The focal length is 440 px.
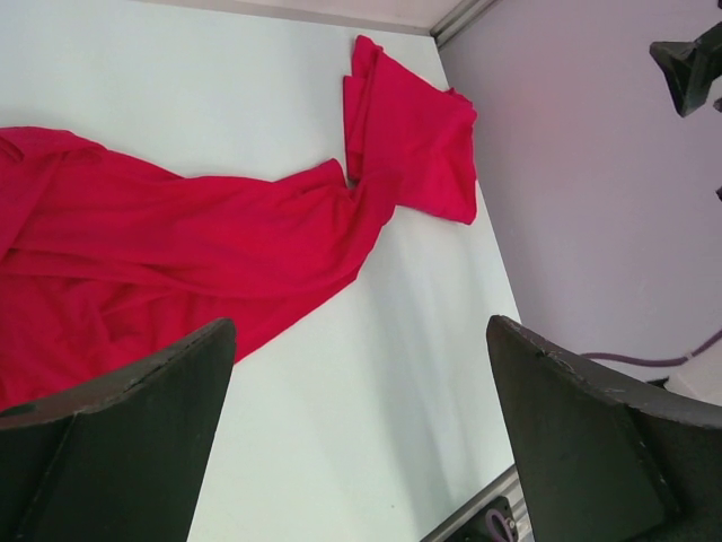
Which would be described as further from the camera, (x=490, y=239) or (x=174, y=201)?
(x=490, y=239)

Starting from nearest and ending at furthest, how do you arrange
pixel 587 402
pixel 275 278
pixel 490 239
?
pixel 587 402 → pixel 275 278 → pixel 490 239

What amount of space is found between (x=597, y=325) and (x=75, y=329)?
70.2 cm

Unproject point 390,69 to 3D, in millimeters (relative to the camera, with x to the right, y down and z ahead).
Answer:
(38, -299, 642)

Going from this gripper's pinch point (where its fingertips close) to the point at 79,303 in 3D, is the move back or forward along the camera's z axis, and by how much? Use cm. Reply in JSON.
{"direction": "forward", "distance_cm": 23.6}

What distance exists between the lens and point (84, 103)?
432 millimetres

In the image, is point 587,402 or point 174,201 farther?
point 174,201

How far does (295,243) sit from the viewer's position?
20.17 inches

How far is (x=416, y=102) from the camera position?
66.3cm

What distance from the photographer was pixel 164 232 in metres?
0.434

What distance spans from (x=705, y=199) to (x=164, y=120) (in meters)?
0.655

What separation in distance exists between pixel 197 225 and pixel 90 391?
1.287ft

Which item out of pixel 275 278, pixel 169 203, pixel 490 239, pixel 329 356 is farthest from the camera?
pixel 490 239

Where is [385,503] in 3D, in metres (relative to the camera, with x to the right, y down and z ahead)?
(0.025, 0.281, 0.538)

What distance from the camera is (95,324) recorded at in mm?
385

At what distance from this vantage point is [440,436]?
1.982 feet

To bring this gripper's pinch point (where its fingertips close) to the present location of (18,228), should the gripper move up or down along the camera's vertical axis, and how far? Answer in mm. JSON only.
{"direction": "up", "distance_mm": 56}

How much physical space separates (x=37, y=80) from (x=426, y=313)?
0.513 m

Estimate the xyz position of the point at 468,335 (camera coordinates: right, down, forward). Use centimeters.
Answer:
(15.8, 9.4, 67.0)

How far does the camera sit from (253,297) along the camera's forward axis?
0.472 m

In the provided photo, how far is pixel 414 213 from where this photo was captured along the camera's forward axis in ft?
2.135

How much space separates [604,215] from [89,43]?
0.686 meters

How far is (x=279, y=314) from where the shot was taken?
1.632 feet

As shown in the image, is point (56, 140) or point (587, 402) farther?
point (56, 140)

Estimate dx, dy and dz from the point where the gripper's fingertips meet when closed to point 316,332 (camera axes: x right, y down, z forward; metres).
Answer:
(-0.056, 0.052, 0.378)

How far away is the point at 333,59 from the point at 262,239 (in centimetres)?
30.4

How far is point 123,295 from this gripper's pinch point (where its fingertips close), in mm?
346
